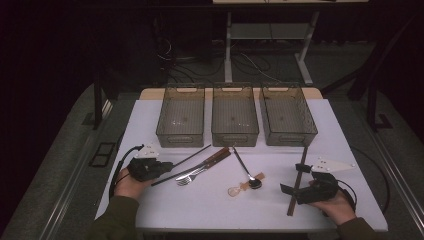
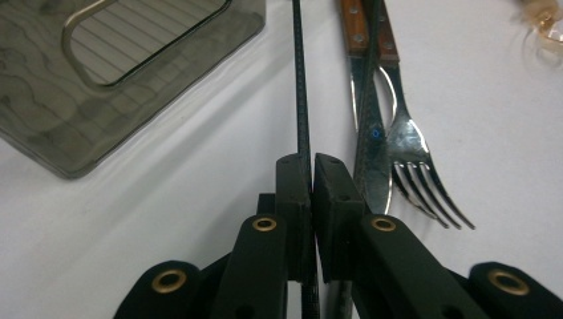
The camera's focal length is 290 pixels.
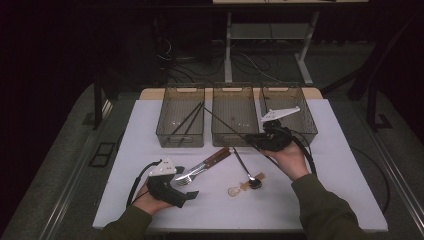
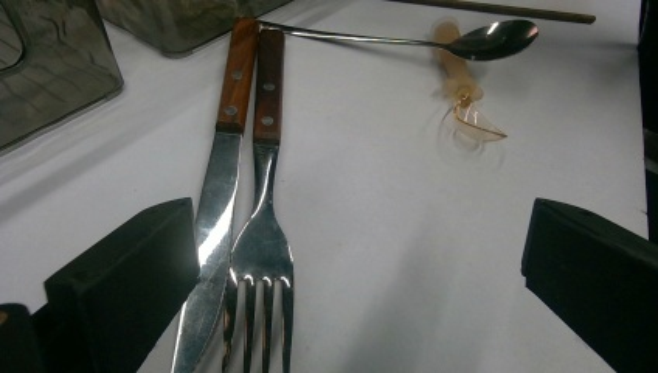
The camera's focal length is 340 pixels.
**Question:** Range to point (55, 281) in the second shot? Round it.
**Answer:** ~11 centimetres

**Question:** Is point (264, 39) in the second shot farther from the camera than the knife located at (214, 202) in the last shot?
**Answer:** yes

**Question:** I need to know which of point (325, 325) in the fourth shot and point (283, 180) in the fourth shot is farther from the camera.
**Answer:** point (283, 180) in the fourth shot

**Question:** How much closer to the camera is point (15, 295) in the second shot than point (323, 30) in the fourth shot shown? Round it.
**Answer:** 13 centimetres

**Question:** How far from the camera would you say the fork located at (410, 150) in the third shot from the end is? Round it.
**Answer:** ~15 centimetres

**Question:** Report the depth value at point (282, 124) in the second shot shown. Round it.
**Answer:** ~16 centimetres

